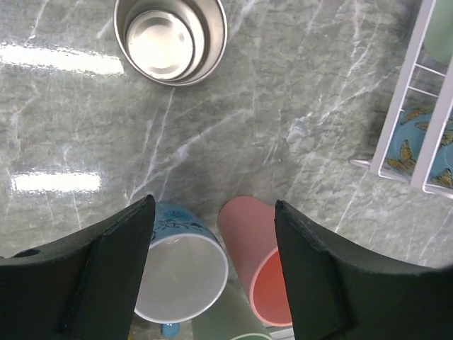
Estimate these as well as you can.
Along the gripper's axis, how far is the blue cup seen at (411, 127) ahead of the jaws (millimetres)? Just the number.
Answer:
152
Need the left-right offset of the blue cup seen at (411, 127) wrt the fingertips. Give it in millimetres.
Answer:
209 to the right
how far from the green cup seen at (230, 320) are the gripper tips right now
Give it in millimetres. Just the number.
Answer:
178
